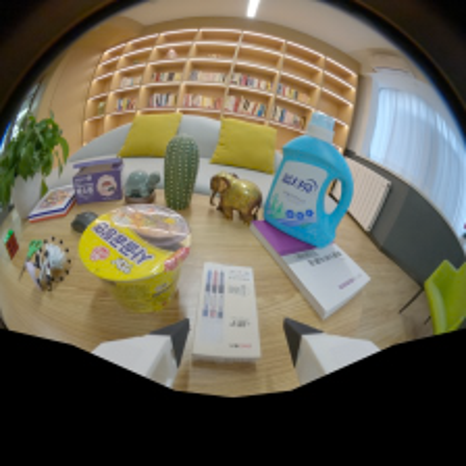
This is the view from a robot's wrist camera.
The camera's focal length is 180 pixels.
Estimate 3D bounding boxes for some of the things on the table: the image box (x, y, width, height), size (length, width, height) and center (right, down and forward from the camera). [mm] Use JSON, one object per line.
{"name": "yellow instant noodle cup", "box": [79, 204, 112, 108], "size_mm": [134, 128, 99], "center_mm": [-124, 42, 212]}

